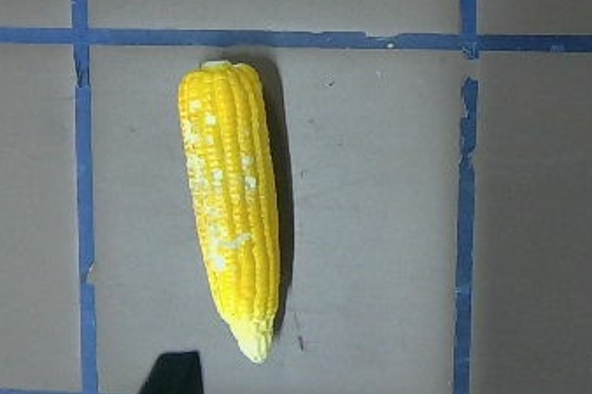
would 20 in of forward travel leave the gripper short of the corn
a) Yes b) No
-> b
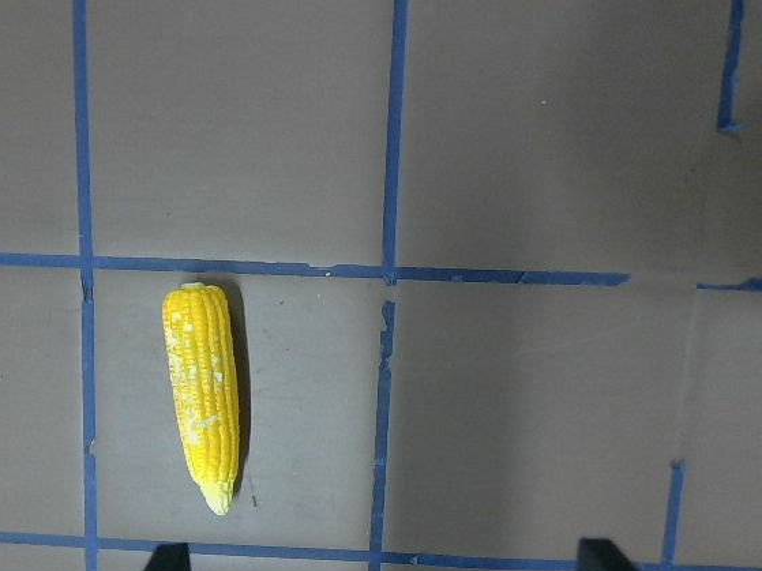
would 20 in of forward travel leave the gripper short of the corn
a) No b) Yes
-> a
